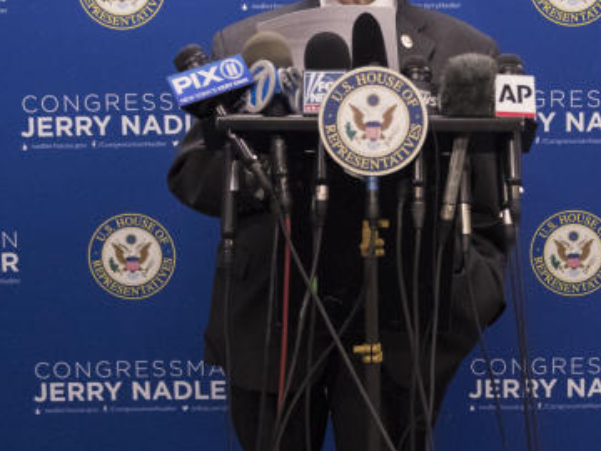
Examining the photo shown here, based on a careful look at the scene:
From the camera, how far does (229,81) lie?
1.56m

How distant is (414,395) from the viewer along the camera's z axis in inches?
73.1

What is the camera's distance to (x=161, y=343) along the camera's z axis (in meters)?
2.93

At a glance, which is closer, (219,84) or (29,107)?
(219,84)

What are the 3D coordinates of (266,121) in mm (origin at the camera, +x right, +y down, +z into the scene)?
(-47, -144, 1567)

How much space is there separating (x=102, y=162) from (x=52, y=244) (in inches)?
9.8

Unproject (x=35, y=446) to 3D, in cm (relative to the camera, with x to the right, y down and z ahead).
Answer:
(-69, 58, 294)

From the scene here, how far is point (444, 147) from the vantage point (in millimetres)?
1727

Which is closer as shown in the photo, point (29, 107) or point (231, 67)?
point (231, 67)

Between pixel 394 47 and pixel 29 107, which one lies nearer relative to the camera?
pixel 394 47

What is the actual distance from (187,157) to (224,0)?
937 mm

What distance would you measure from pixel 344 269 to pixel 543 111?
3.79 ft

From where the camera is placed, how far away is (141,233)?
9.52ft

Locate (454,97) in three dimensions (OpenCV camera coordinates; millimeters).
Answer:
(217, -178, 1568)

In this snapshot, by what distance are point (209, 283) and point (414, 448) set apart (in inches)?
39.2

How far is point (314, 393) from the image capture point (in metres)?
2.14

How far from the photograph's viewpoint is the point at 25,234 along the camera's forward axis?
2.91m

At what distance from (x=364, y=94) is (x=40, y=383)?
67.1 inches

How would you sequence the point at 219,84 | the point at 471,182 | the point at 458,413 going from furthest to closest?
the point at 458,413 > the point at 471,182 > the point at 219,84

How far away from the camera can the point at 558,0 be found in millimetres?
2818

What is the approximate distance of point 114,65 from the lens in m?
2.88

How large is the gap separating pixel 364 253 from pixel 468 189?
18 centimetres

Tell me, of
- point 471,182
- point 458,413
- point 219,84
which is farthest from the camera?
point 458,413
